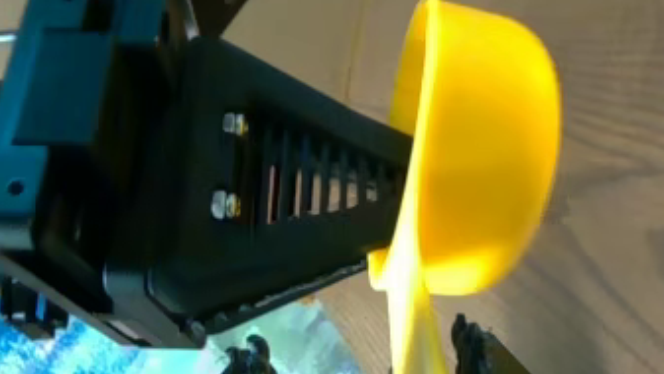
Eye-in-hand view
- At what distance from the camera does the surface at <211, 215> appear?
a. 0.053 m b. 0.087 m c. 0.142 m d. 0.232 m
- c
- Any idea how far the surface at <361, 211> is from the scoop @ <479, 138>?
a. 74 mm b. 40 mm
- b
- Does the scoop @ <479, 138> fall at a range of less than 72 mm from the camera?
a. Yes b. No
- b
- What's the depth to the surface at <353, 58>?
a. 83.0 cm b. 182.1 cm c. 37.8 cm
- a
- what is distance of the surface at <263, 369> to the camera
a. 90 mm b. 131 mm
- a
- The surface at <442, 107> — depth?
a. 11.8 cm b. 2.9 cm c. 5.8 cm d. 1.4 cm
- a
